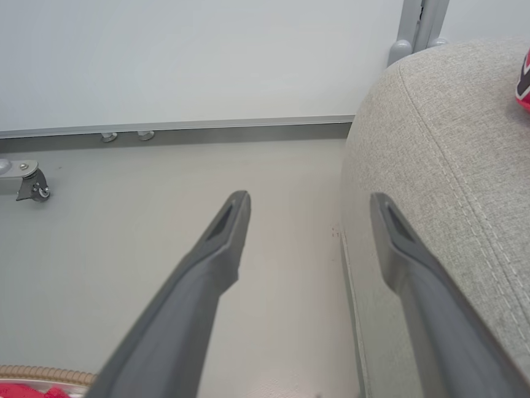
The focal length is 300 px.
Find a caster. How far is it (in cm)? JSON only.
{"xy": [35, 189], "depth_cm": 62.0}
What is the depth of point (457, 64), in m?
0.261
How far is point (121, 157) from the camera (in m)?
0.740
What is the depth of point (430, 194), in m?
0.200
